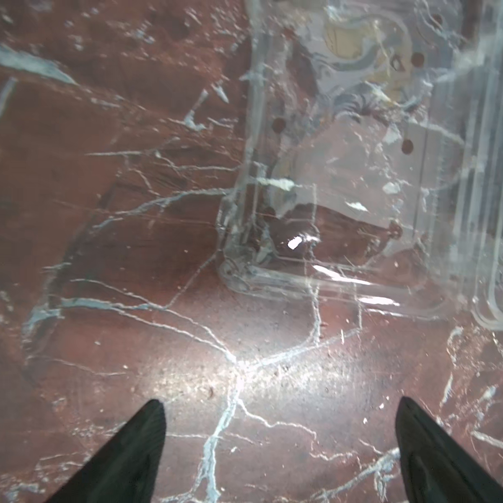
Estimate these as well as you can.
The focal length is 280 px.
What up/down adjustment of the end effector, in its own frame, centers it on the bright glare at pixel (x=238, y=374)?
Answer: It's 1.9 inches down in the gripper's frame.
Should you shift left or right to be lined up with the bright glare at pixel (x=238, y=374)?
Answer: Easy: left.
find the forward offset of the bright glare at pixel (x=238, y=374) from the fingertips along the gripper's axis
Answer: 2.2 inches ahead.
